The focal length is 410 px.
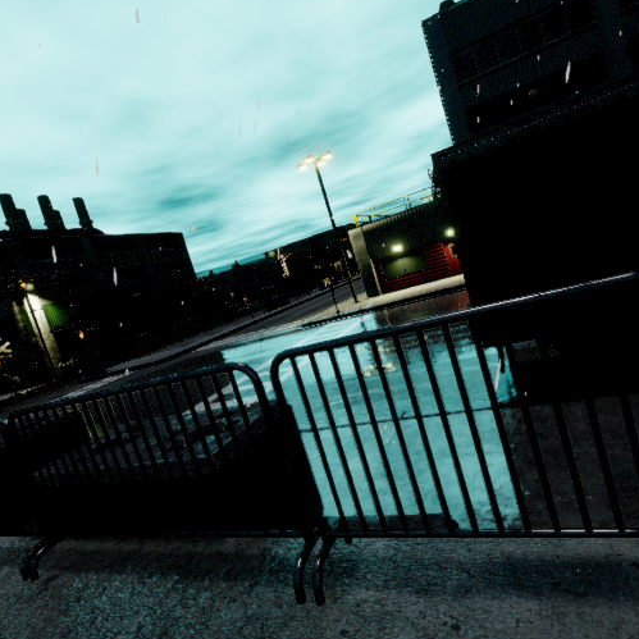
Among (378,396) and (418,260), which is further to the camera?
(418,260)

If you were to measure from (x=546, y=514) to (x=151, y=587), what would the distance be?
10.9ft

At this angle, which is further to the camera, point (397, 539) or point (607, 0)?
point (607, 0)

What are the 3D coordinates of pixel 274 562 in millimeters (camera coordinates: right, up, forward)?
(-213, -1173, 2008)

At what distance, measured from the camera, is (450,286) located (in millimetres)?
21716

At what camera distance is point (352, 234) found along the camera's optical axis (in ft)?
91.6

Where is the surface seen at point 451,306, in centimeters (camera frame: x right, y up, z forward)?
(557, 54, 1711)

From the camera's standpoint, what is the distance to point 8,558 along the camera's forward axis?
293cm

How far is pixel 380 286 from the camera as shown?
28155mm

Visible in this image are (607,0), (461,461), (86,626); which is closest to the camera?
(86,626)

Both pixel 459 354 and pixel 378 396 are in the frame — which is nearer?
pixel 378 396

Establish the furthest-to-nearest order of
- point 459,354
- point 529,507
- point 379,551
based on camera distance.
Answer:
point 459,354, point 529,507, point 379,551

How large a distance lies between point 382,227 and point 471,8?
13.0 meters

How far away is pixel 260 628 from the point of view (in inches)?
65.0

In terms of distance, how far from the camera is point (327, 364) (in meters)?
13.6

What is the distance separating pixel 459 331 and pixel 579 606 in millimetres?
11771

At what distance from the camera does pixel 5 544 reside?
3.18 metres

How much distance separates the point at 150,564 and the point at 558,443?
4404 mm

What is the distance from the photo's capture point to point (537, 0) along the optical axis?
837 inches

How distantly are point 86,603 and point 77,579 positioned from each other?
0.31m

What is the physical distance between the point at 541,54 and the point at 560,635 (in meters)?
28.0

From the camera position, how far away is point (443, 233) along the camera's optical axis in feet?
84.6

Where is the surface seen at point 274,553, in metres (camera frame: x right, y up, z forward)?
(-0.22, -1.17, 2.07)
